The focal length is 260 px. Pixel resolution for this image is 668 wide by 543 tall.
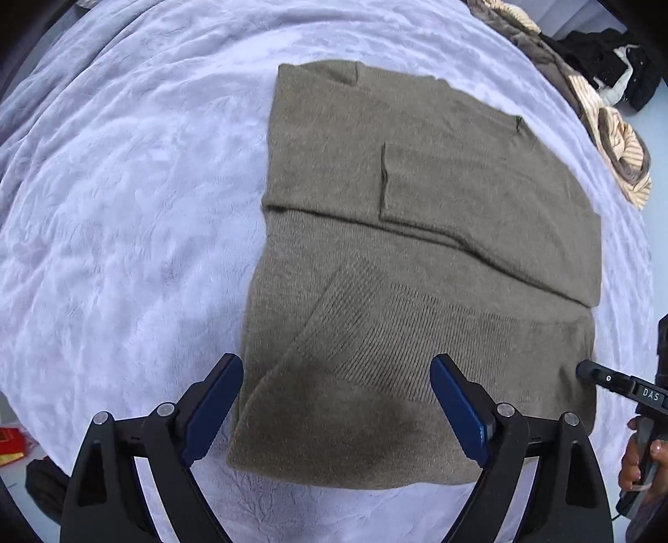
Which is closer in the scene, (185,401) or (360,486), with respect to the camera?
(185,401)

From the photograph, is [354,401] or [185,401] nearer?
[185,401]

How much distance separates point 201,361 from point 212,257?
0.078m

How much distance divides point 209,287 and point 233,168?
10.3 centimetres

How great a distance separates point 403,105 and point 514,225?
0.169m

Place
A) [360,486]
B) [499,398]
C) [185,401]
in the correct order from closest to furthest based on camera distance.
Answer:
[185,401] → [360,486] → [499,398]

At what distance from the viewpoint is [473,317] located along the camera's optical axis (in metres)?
0.191

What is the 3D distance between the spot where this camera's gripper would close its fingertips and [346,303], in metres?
0.055

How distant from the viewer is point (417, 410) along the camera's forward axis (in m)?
0.165

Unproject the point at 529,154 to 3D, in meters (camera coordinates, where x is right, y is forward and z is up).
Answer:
(0.263, 0.240, 0.176)

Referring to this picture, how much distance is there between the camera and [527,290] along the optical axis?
210mm

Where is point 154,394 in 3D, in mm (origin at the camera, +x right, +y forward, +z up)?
(-140, 152, -85)

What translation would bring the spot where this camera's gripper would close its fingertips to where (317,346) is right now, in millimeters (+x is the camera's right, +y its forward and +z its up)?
(-11, 41, -6)

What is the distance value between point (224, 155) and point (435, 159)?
0.194 meters

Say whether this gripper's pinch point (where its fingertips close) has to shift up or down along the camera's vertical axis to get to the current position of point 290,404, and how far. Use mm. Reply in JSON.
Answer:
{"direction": "down", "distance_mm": 45}

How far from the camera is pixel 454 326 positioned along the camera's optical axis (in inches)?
7.38

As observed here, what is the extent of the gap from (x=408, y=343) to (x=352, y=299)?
52 mm

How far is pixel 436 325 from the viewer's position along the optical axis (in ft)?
0.609

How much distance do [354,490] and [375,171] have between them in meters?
0.264

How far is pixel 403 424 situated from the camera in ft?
0.532

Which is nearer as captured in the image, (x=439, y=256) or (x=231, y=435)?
(x=231, y=435)

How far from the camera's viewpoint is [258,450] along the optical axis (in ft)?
0.482

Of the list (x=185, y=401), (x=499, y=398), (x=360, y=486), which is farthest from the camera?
(x=499, y=398)

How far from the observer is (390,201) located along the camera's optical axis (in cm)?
19.0

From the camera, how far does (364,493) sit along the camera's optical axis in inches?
6.24

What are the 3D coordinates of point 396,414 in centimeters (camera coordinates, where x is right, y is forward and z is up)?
(4.4, 16.3, -9.1)

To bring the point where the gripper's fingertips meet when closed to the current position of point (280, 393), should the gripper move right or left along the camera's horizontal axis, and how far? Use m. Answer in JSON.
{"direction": "left", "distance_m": 0.035}
